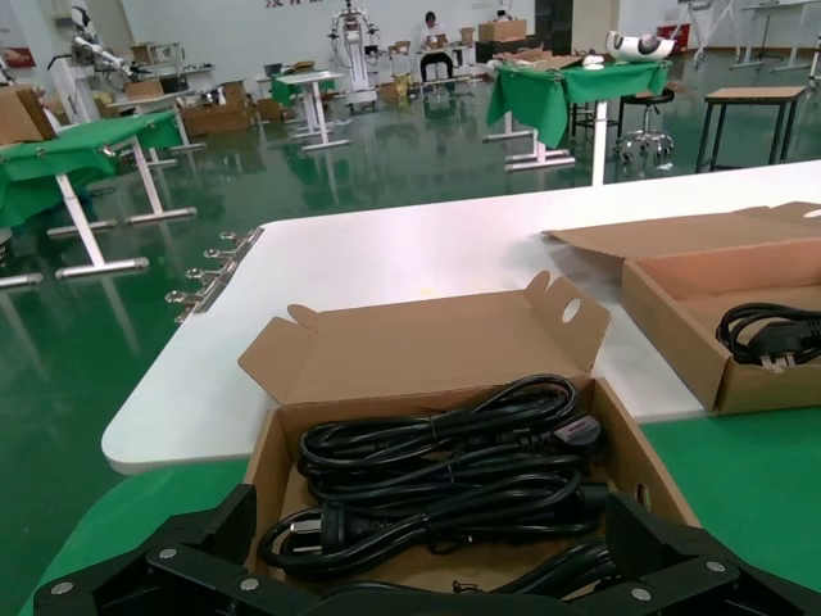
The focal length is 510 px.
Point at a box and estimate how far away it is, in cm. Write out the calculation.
Position in the image: (503, 31)
Edges: (479, 30), (526, 30)
Size in pixels = 526 - 479 = 47 px
Physical size ≈ 49.5 cm
Distance = focal length * physical size / size in pixels = 510 * 49.5 / 47 = 537.1 cm
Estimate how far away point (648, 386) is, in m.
0.420
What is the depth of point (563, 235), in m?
0.634
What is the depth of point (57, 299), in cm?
290.7
